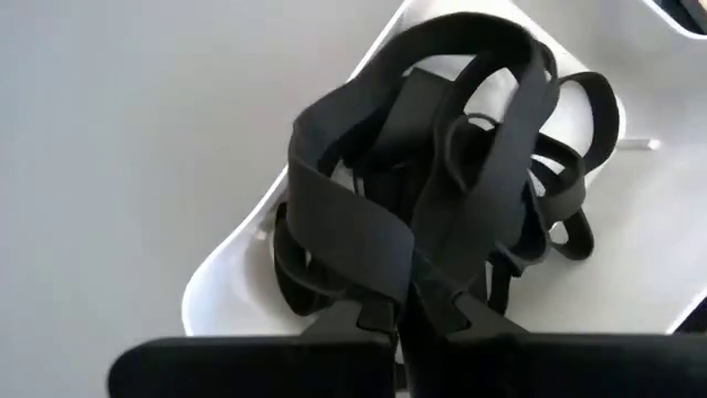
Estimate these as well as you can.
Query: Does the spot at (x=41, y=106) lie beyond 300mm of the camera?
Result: no
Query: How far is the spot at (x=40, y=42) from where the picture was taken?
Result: 176mm
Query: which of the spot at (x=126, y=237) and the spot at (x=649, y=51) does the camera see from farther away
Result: the spot at (x=126, y=237)
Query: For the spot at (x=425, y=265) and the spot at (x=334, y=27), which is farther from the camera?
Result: the spot at (x=334, y=27)
